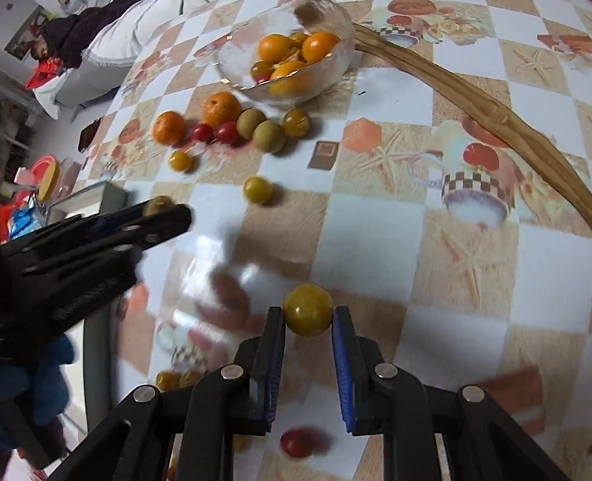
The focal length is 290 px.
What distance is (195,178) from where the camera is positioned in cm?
26.1

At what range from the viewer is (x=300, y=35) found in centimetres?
23.5

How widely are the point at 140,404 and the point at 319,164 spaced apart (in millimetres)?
193

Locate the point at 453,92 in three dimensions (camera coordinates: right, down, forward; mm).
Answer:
(118, -113, 176)

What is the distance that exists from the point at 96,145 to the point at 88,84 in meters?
1.68

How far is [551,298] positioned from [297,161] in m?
0.21

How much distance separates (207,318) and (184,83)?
0.977ft

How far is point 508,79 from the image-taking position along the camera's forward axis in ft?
0.55

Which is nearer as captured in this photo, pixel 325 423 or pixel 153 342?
pixel 325 423

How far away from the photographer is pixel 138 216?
0.18 meters

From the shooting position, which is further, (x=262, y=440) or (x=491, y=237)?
(x=262, y=440)

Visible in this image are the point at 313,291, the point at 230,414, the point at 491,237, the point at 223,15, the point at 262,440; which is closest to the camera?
the point at 230,414

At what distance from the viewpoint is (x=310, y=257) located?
0.20 meters

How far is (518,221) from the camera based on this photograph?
147mm

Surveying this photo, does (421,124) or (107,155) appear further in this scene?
(107,155)

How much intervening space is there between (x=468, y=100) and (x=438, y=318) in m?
0.16

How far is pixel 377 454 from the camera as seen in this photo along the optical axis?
0.473 feet

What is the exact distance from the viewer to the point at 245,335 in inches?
7.89

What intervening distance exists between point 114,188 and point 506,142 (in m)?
0.38

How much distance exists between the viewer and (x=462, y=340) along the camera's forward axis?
0.15 metres

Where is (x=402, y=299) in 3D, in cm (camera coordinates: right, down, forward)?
(6.4, 3.6, 16.7)

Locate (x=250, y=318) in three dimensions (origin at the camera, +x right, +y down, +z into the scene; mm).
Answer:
(-33, 56, 203)

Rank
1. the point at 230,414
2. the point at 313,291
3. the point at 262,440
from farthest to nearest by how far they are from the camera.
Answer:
the point at 262,440 → the point at 313,291 → the point at 230,414
